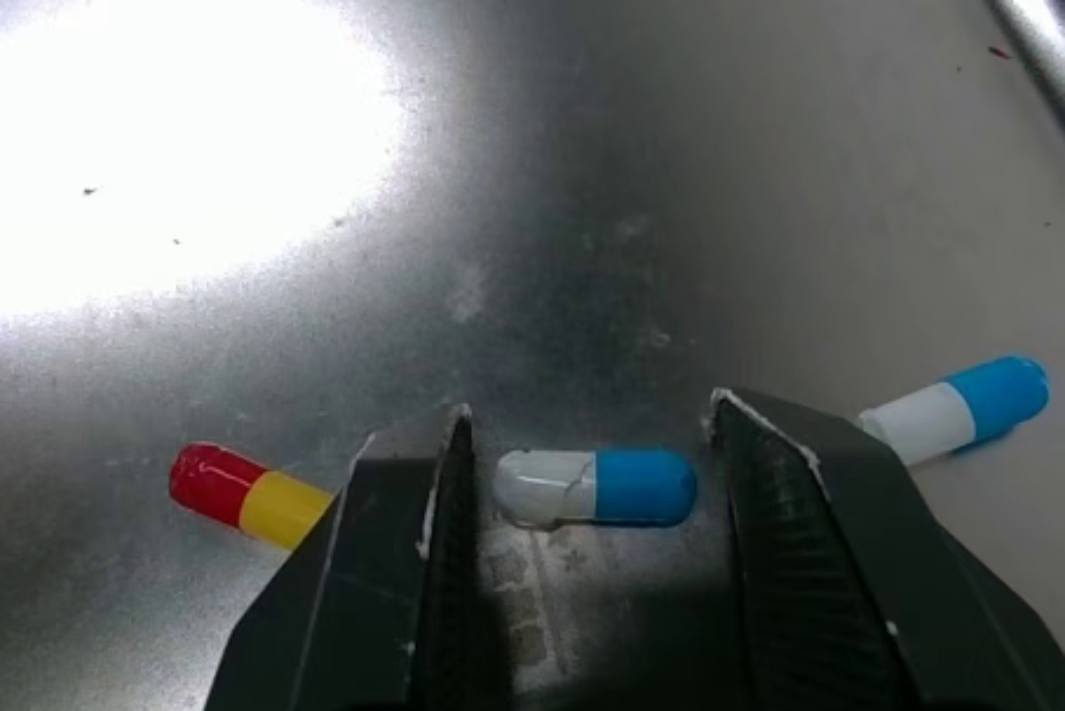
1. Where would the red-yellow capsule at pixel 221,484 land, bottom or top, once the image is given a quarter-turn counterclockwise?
bottom
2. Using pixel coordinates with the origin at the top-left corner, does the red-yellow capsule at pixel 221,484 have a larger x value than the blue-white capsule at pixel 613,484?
no
